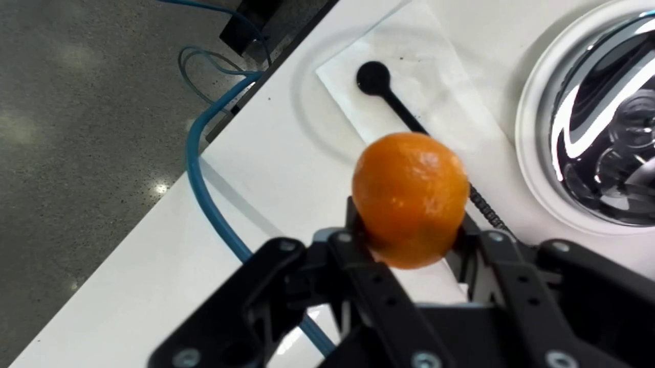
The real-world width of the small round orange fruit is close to 1.7 in.
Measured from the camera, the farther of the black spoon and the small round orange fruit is the black spoon.
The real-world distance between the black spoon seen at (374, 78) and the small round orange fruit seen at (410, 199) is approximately 5.0 in.
